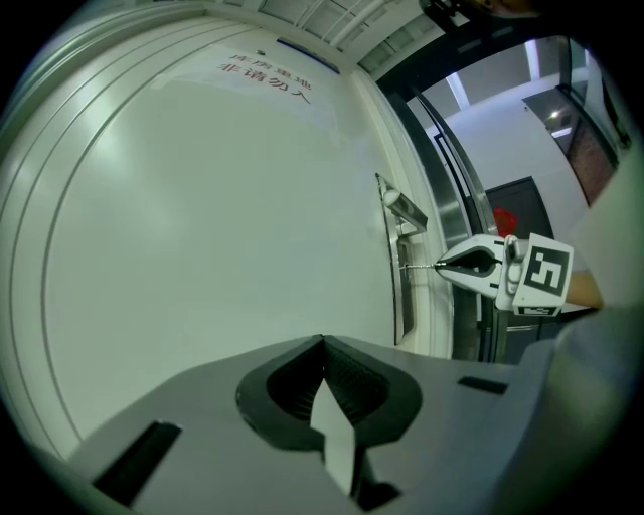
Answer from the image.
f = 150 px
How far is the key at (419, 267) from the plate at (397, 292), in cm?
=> around 7.7 centimeters
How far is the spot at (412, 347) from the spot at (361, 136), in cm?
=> around 49.0 centimeters
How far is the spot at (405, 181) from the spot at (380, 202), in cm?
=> around 15.0 centimeters
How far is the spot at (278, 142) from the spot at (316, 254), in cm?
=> around 15.6 centimeters
